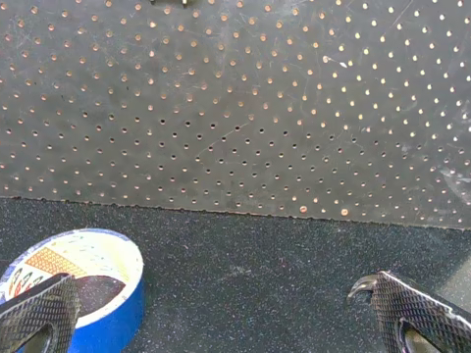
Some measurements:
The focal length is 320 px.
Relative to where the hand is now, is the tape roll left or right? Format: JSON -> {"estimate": "left"}
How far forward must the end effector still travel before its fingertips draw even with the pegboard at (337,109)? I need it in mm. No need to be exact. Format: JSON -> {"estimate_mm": 244}
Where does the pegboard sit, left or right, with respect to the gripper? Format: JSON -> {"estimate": "right"}
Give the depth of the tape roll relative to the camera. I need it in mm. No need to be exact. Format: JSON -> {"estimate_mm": 256}
